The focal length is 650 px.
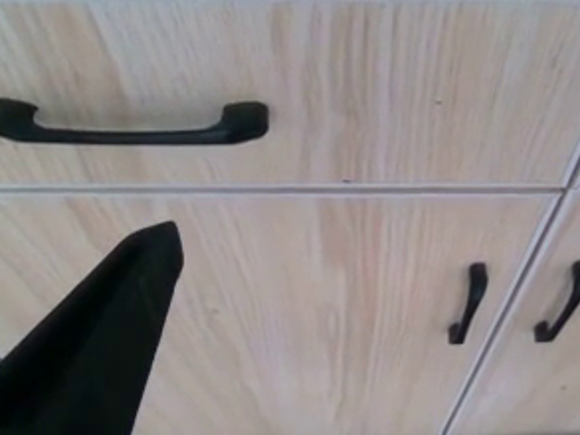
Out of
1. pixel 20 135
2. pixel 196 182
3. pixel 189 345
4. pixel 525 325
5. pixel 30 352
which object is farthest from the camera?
pixel 189 345

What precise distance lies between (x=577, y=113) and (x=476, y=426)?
566 millimetres

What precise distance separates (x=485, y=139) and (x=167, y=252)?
0.742 ft

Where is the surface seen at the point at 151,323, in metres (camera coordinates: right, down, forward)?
(-0.024, 0.019, 0.121)

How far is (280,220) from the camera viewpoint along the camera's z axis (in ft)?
1.282

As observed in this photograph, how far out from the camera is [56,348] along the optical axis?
0.098m

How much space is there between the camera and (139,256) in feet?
0.392

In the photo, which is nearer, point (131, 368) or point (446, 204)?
point (131, 368)

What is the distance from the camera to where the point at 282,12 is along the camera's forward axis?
0.863 ft

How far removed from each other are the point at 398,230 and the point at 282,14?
0.551 feet

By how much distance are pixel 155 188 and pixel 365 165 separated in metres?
0.115

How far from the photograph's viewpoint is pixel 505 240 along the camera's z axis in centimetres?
39.6

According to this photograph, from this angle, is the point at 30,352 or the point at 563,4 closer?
the point at 30,352

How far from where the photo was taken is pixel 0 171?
14.47 inches

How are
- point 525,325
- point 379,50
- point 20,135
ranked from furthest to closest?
point 525,325, point 20,135, point 379,50

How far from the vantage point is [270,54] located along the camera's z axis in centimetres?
28.2

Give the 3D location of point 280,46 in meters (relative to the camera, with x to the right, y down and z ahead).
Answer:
(-0.002, -0.070, 0.278)

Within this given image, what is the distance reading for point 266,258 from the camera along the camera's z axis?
430 millimetres

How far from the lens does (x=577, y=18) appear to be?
25.3 cm

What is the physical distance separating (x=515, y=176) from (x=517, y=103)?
5.9cm

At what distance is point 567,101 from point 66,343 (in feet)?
0.847

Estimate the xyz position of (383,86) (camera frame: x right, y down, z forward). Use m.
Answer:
(0.042, -0.058, 0.293)

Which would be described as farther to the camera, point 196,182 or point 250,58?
point 196,182
